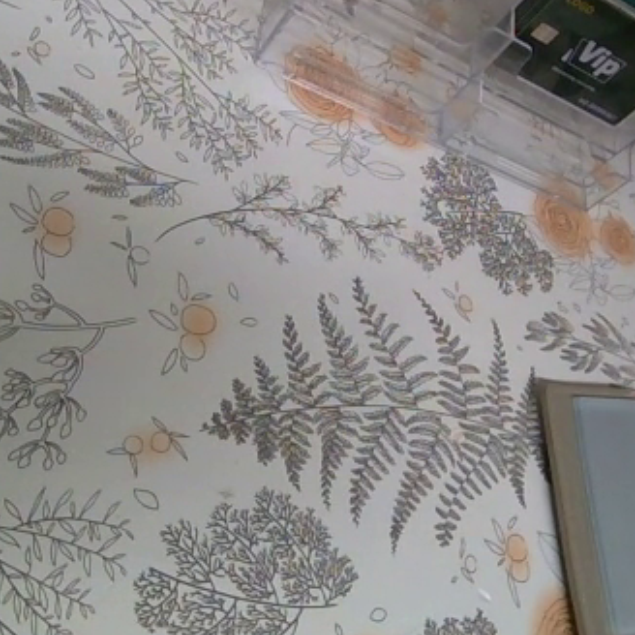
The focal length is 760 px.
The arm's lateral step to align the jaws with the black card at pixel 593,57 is 12.8 centimeters to the right.
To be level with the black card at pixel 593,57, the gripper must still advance 28.4 centimeters.
